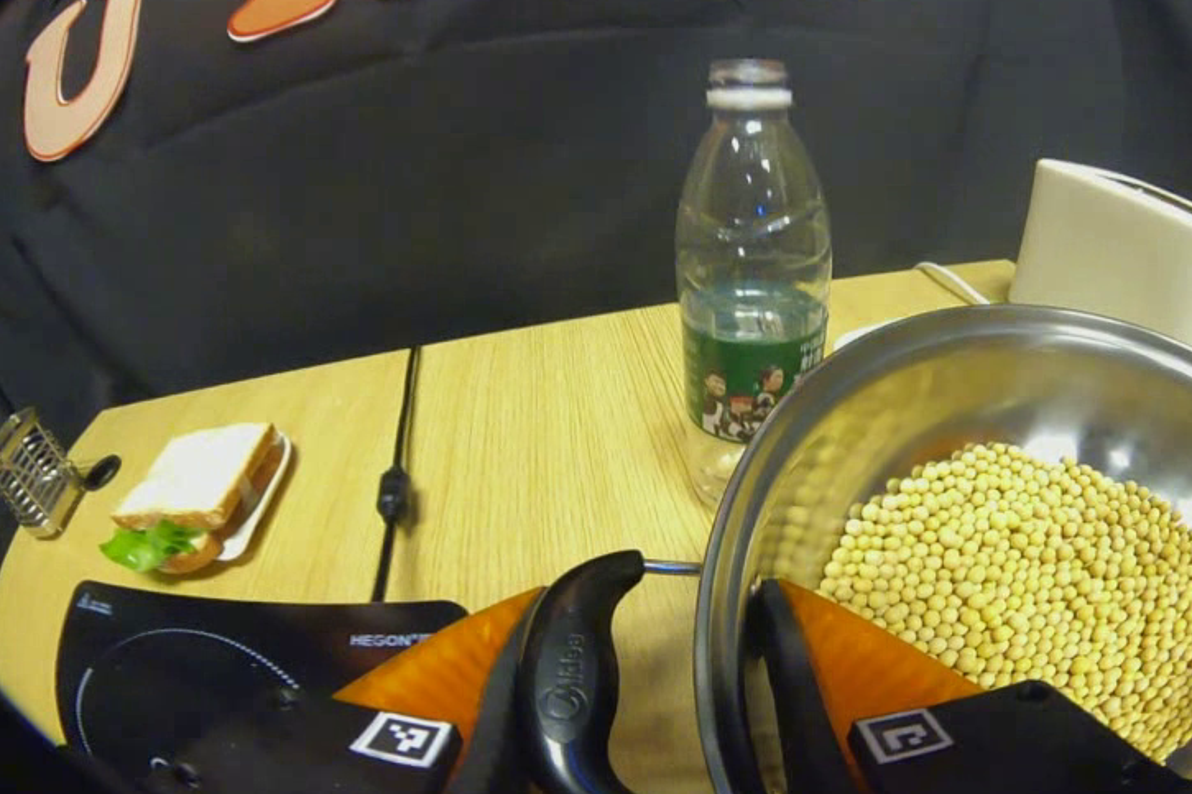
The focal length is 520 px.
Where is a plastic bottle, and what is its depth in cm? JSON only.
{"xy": [753, 219], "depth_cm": 16.5}
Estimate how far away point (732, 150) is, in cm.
16.1
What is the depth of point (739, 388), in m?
0.191
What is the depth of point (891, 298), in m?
0.430
